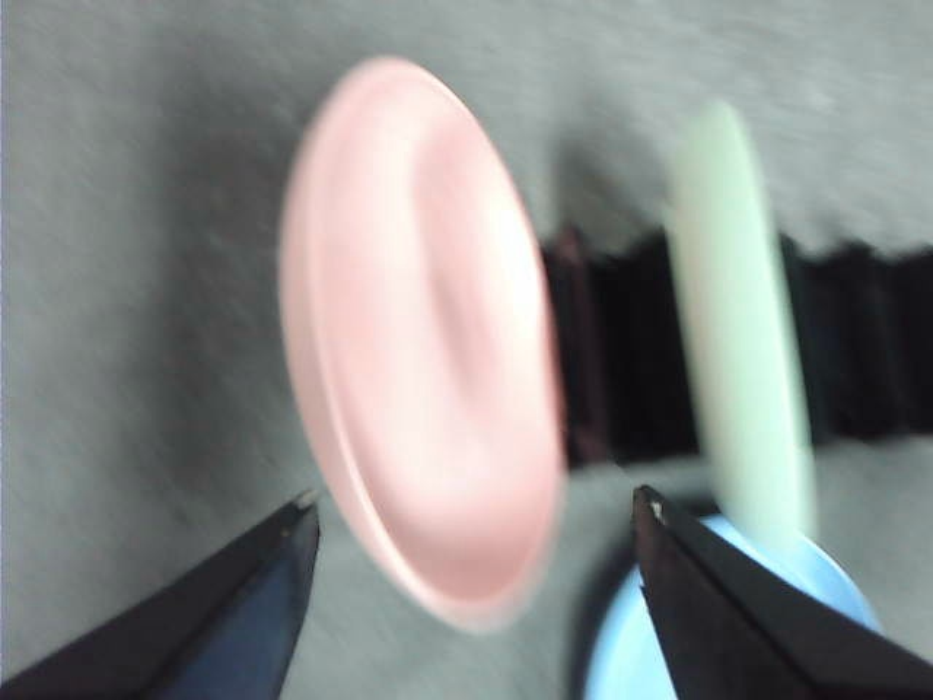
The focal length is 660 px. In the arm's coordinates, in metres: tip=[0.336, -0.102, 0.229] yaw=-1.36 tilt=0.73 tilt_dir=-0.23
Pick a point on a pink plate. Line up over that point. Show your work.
Pink plate: at (416, 312)
Where the gripper would land: (395, 521)
Error right in the image ≈ 0.020 m
Error up in the image ≈ 0.083 m
Image right, in the arm's axes = (cos(yaw), sin(yaw)) = (cos(-1.36), sin(-1.36)) = (0.209, -0.978)
Image up, in the arm's axes = (-sin(yaw), cos(yaw)) = (0.978, 0.209)
Move = error right × image right + error up × image up = 0.020 × (0.209, -0.978) + 0.083 × (0.978, 0.209) = (0.085, -0.002) m
Goal = tip + move = (0.336, -0.102) + (0.085, -0.002) = (0.421, -0.104) m
Distance to move = √(0.085² + (-0.002)²) = 0.085 m
Lined up before moving (within 0.02 m)? 0.085 ≥ 0.02, so no
